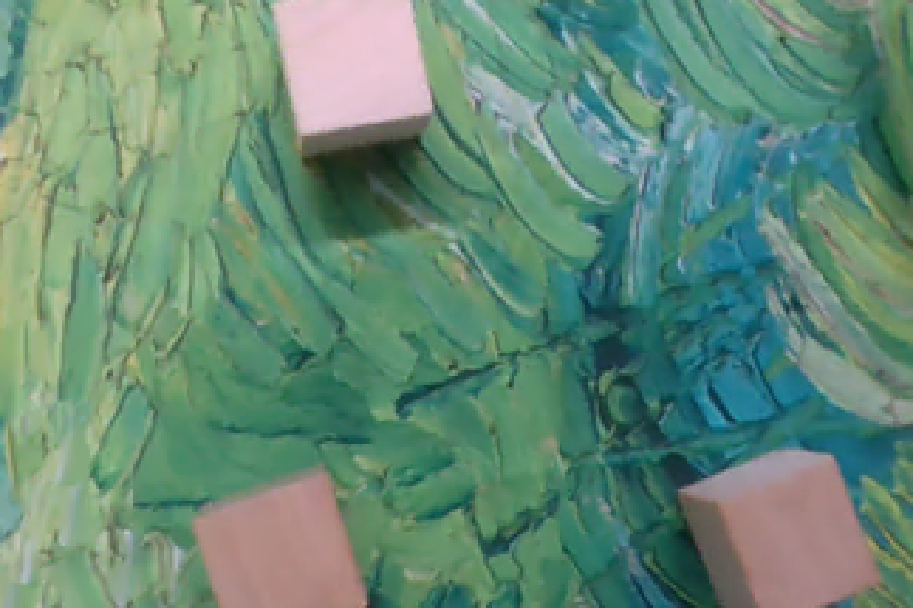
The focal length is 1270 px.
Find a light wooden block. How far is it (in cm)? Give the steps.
Position in the image: (272, 535)
Edges: (213, 584), (345, 540)
Size in pixels = √((345 - 213)² + (584 - 540)²) = 139 px
Real size ≈ 2.9 cm
Distance from the camera = focal length × real size / size in pixels = 1270 × 2.9 / 139 = 26.5 cm
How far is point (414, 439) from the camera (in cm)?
30.4
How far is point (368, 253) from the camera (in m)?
0.305
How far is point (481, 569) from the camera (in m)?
0.305
